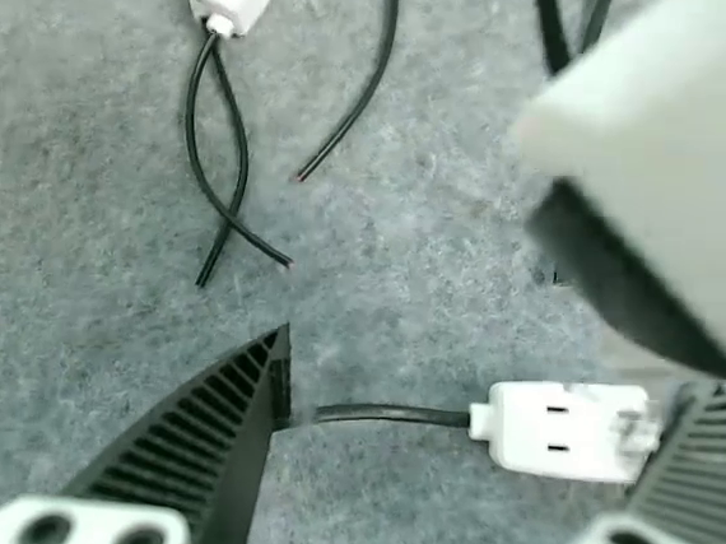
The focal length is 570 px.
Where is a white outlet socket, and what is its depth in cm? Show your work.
Position in the image: (561, 428)
Edges: (562, 478), (566, 385)
Apparent span = √((566 - 562)² + (478 - 385)²) = 93 px
Real span ≈ 2.8 cm
Distance from the camera = focal length · real span / apparent span = 570 · 2.8 / 93 = 17.2 cm
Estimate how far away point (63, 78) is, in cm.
27.0
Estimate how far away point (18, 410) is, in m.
0.23
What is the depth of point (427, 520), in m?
0.20
